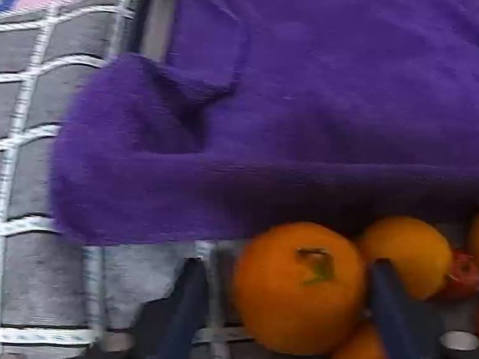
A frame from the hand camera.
A person stands opposite the camera, facing it. Is 'reach left from the large orange at (298,290)' the right advice for getting the small red fruit at (465,281)?
yes
If a card slides sideways across the lens and the large orange at (298,290) is still visible after the small red fruit at (465,281) is hidden, which side did the card come from, right or left?
right
